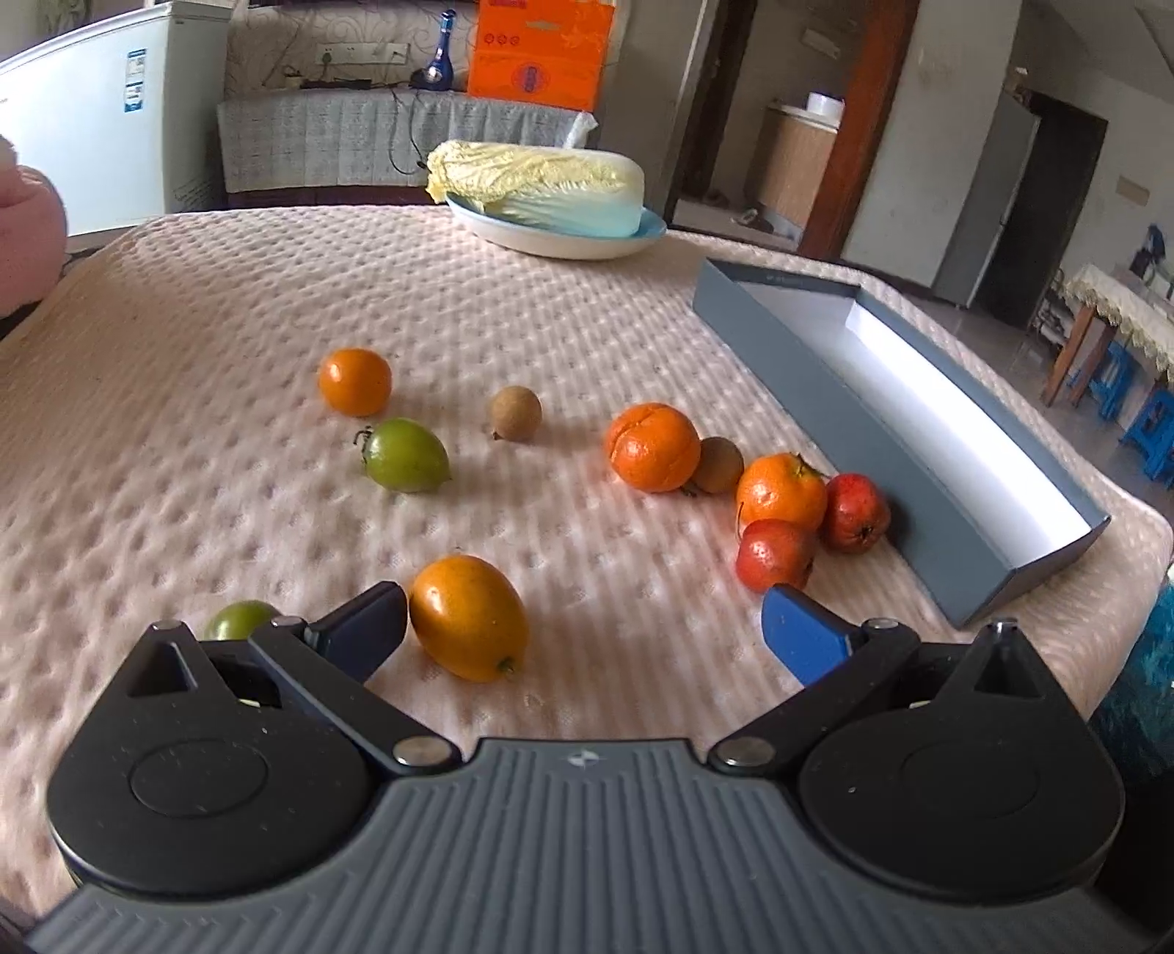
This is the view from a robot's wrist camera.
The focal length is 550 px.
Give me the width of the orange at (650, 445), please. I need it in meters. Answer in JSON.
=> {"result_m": 0.039}
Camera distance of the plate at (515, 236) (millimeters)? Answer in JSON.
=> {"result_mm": 398}
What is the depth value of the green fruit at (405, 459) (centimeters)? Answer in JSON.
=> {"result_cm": 19.2}
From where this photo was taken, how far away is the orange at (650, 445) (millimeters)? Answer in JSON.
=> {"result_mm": 216}
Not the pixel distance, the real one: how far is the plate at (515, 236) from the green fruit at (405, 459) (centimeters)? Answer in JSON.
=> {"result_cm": 26.9}
